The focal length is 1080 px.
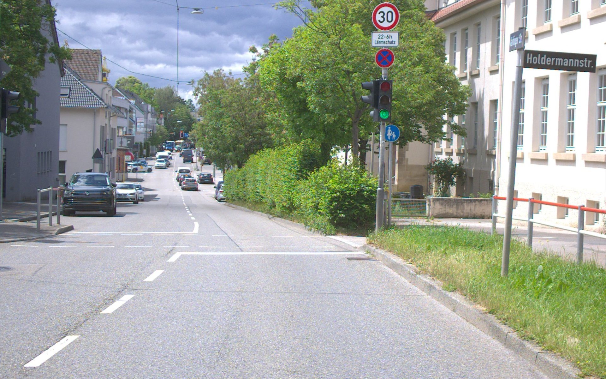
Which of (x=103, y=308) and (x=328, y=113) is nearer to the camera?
(x=103, y=308)

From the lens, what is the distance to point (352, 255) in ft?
62.5

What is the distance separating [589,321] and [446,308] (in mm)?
3221

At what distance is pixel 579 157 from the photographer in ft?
104

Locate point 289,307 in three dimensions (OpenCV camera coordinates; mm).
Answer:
(-131, 1335, 11956)

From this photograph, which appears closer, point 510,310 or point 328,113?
point 510,310

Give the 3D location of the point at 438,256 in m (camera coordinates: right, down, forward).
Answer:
(2.06, 1.06, 16.22)

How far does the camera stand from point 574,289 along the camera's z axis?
35.0 ft

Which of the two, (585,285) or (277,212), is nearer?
(585,285)

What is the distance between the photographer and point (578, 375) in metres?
7.63

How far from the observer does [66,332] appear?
32.9ft

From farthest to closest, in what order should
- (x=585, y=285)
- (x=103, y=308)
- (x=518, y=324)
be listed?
(x=103, y=308) > (x=585, y=285) > (x=518, y=324)

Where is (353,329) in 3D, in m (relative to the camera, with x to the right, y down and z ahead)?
(0.51, 1.38, 10.44)

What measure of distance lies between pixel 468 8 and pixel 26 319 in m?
48.9

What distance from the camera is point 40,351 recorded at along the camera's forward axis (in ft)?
29.2

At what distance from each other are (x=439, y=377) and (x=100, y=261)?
10.2 metres

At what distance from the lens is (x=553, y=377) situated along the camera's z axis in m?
7.87

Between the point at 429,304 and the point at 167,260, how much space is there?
635cm

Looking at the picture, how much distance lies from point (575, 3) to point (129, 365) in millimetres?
27045

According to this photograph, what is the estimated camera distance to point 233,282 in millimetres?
14475

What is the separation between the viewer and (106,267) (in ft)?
53.4

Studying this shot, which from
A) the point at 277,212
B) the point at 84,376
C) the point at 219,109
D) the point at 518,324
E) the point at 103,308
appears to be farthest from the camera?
the point at 219,109

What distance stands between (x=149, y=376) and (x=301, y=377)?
1.12 meters
